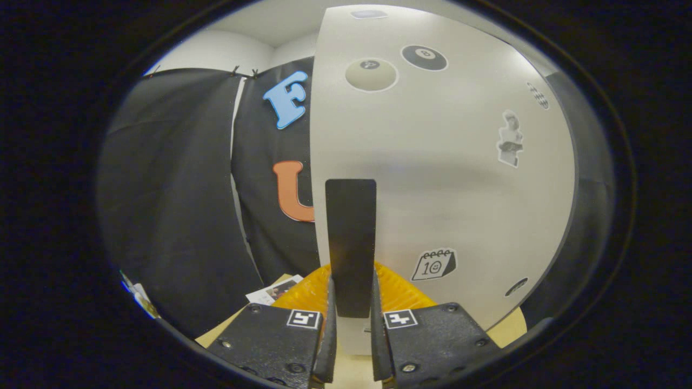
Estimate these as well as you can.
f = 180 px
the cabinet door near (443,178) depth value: 14 cm.
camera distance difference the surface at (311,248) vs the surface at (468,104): 70 cm.
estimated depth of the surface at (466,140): 12 cm.
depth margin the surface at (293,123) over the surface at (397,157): 63 cm.
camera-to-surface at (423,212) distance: 15 cm.
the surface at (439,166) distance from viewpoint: 14 cm.
